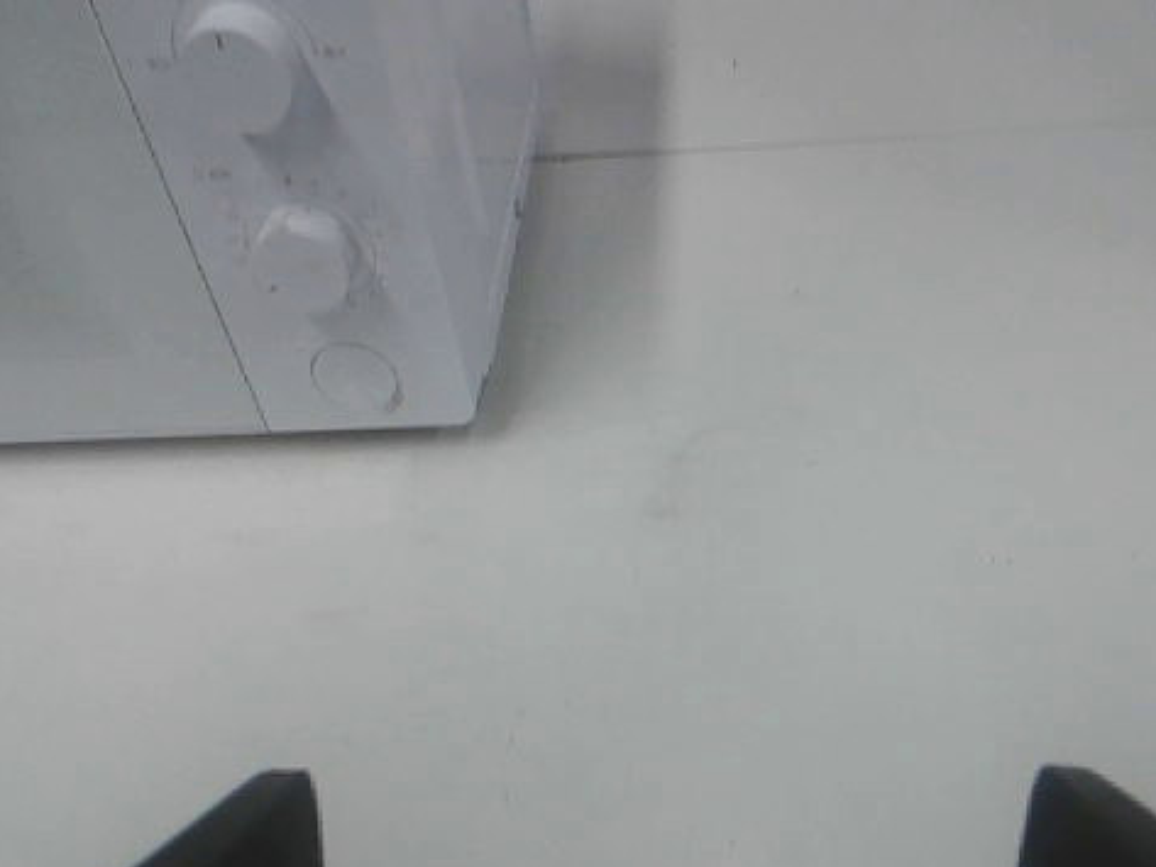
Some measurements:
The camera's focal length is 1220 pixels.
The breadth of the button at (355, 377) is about 3.5 centimeters.
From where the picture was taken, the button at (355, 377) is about 51.3 centimeters away.
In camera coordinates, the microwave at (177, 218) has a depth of 46.2 centimeters.
